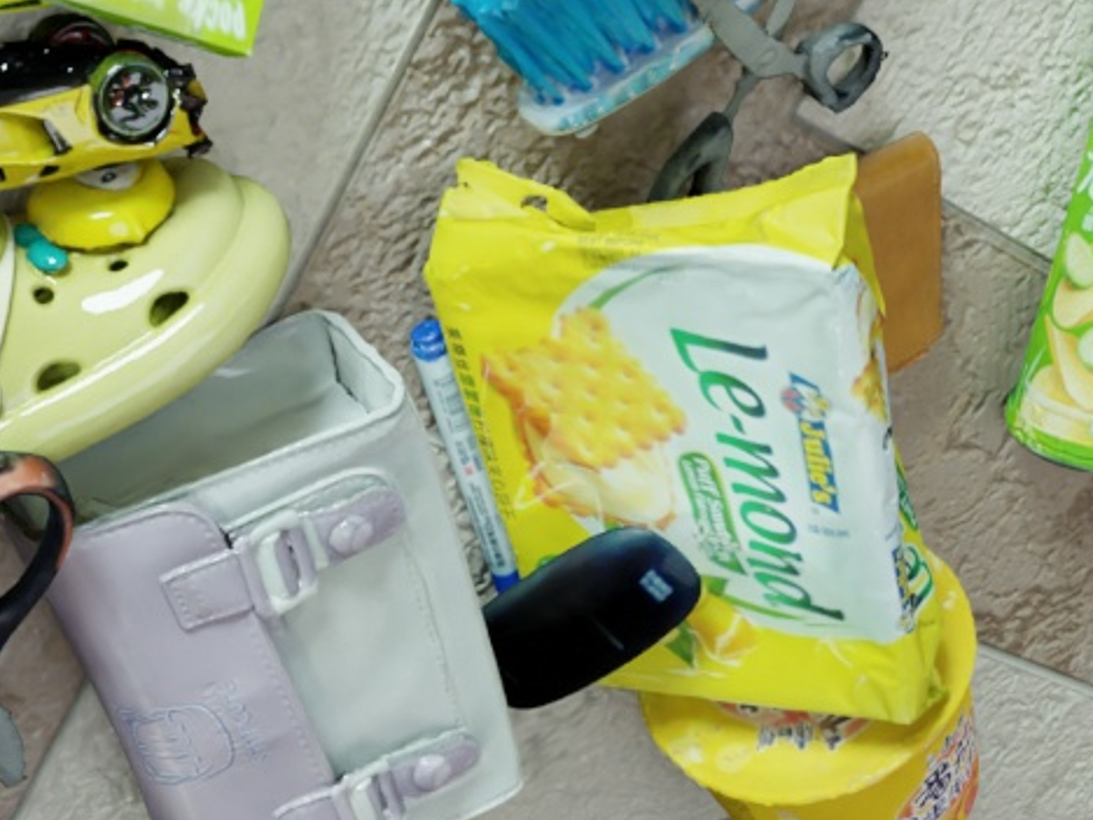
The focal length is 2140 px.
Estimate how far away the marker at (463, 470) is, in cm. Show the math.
Opposite edges: (420, 321), (505, 589)
Real size across the line of sight ≈ 11.0 cm
Size in the image = √((505 − 420)² + (589 − 321)²) = 281 px
Distance = focal length × real size / size in the image = 2140 × 11.0 / 281 = 83.8 cm
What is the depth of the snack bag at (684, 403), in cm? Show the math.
Opposite edges: (838, 154), (838, 716)
Real size across the line of sight ≈ 20.9 cm
Size in the image = 716 − 154 = 562 px
Distance = focal length × real size / size in the image = 2140 × 20.9 / 562 = 79.6 cm
